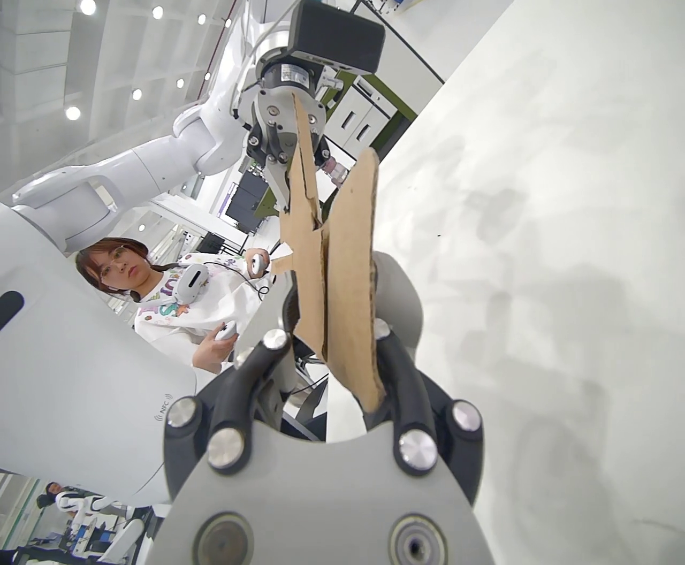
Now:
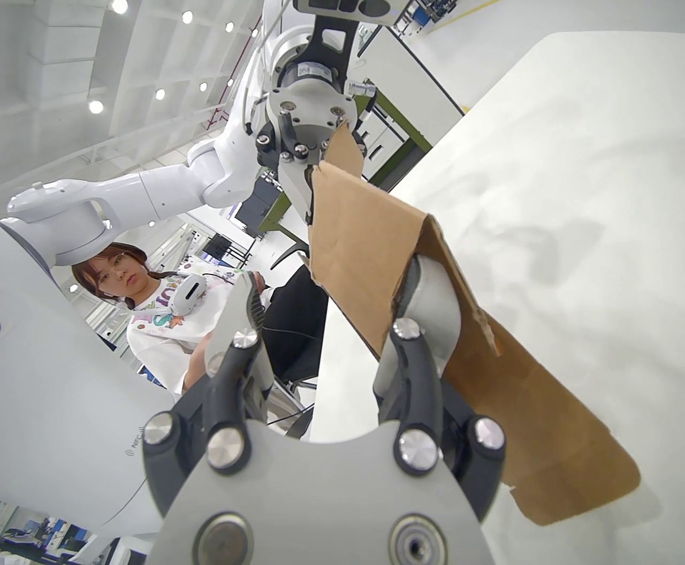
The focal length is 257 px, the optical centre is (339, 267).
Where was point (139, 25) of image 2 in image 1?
[109, 25]
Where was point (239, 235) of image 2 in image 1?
[231, 232]
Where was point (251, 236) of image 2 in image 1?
[244, 232]
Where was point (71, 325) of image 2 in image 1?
[89, 300]
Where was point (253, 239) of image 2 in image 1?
[246, 235]
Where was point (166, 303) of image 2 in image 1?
[170, 292]
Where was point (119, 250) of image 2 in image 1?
[118, 243]
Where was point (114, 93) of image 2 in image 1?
[90, 98]
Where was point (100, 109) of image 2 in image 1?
[78, 115]
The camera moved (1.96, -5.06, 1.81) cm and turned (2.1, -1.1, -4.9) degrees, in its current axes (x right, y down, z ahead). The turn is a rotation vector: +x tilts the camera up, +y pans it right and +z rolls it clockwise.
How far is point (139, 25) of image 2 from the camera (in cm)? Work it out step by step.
Same point in image 1: (109, 25)
Lens distortion: too large to triangulate
Depth ≈ 344.9 cm
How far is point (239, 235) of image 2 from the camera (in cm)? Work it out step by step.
Same point in image 1: (231, 232)
Lens distortion: small
Corrected for the turn = (231, 232) rotated by (-2.1, 1.1, 4.9) degrees = (240, 233)
Parallax in y = 233 - 235 = -2 px, too small to triangulate
Depth ≈ 487.5 cm
